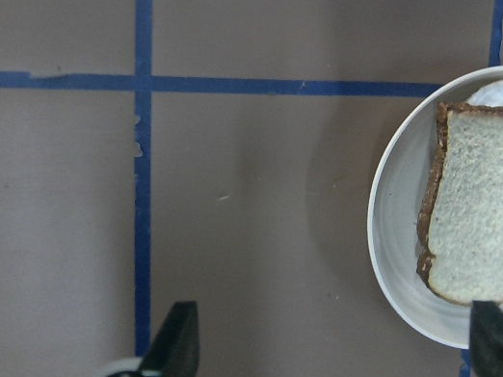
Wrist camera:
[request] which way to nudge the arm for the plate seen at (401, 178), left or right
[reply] right
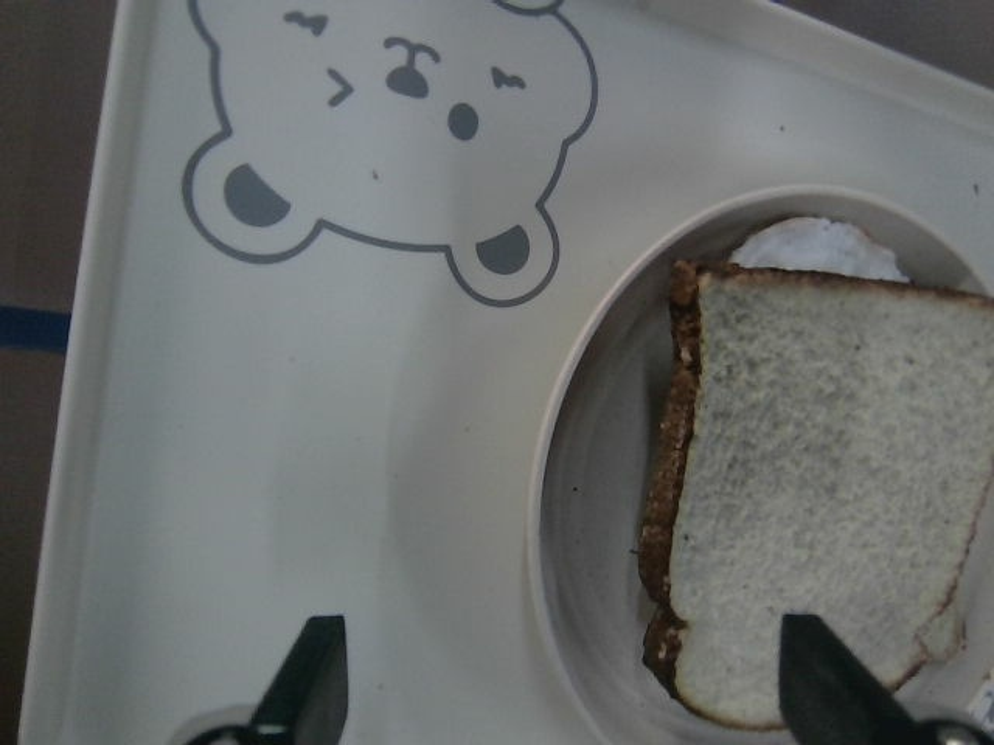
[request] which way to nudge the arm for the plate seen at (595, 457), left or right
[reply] right
